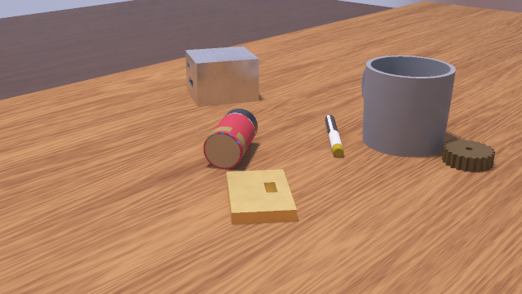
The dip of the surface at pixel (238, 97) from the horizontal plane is 90°.
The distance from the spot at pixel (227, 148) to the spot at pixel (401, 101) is 152 millimeters.
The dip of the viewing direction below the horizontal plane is 23°.
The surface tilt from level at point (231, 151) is 90°.
